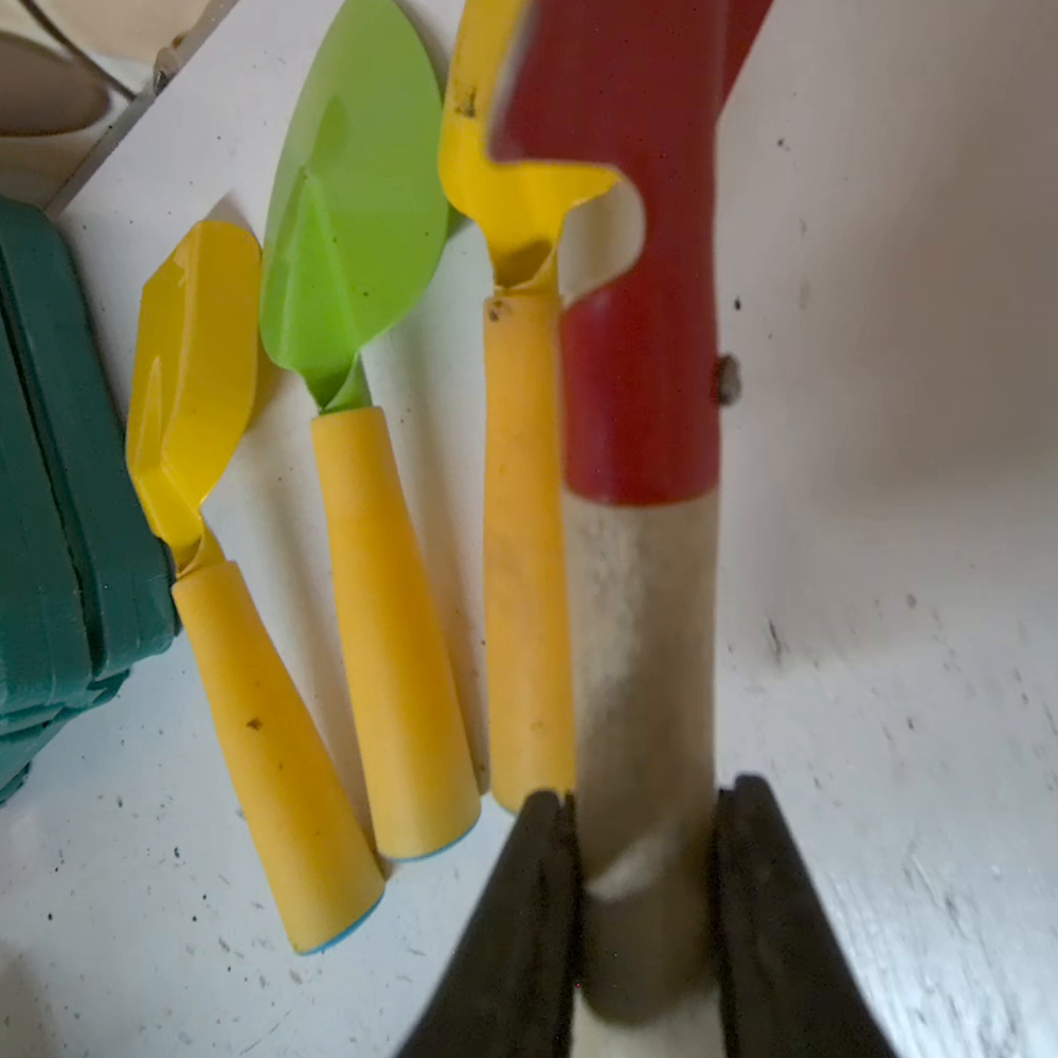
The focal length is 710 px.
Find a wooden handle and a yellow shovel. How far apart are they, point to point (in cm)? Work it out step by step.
Wooden handle: pixel (394, 644), depth ≈ 16.7 cm
Yellow shovel: pixel (196, 322), depth ≈ 21.0 cm
Gap across the image ≈ 10.5 cm
Depth gap = 21.0 − 16.7 = 4.3 cm
Straight-line distance = √(gap across the image² + depth gap²) = √(10.5² + 4.3²) = 11.3 cm
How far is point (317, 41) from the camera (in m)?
0.21
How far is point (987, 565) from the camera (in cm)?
12.3
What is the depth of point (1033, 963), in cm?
12.2
